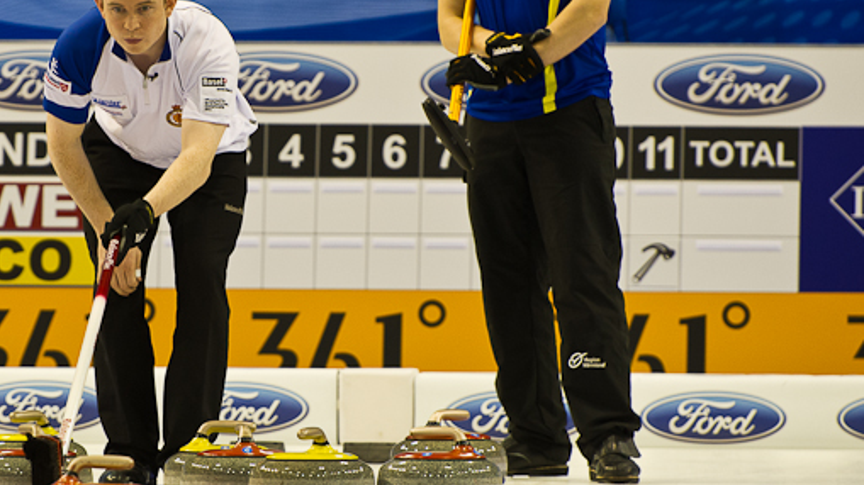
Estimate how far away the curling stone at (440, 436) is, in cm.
1693.1
